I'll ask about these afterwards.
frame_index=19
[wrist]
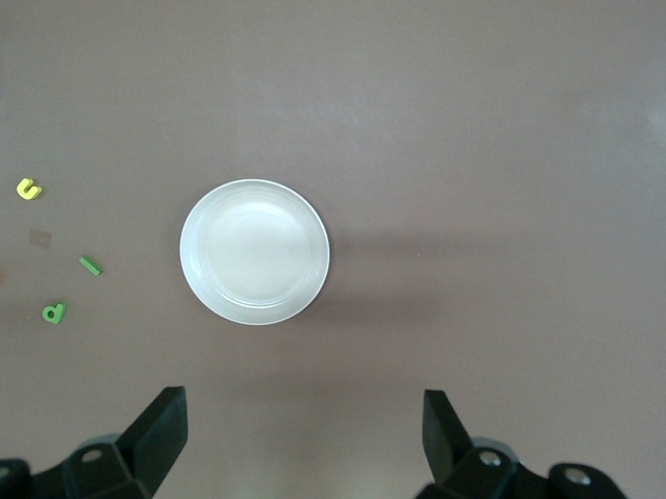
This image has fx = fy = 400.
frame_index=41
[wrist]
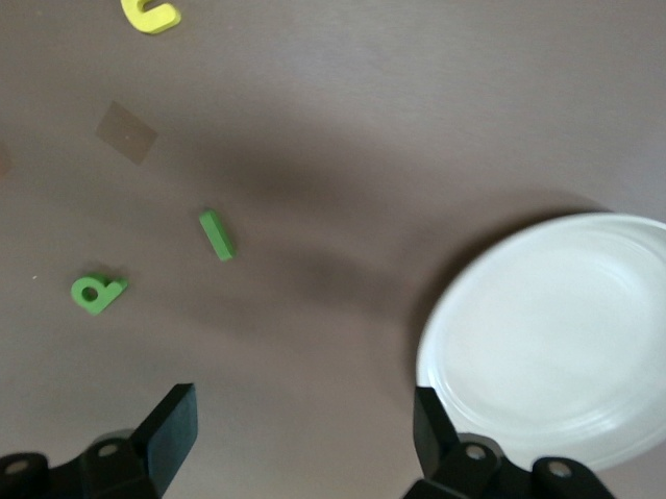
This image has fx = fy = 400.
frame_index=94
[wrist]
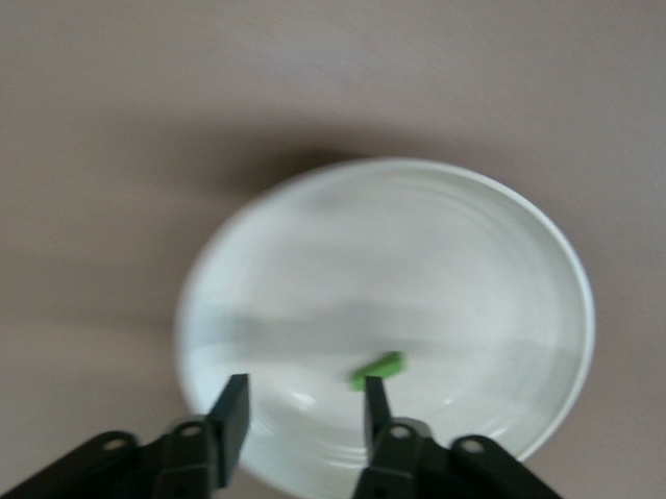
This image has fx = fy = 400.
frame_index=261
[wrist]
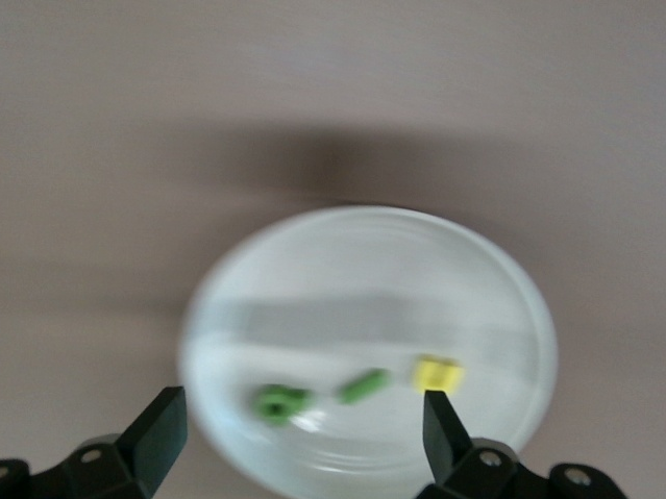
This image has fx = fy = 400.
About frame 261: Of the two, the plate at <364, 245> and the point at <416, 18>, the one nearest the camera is the point at <416, 18>.
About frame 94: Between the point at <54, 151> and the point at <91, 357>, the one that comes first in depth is the point at <54, 151>.
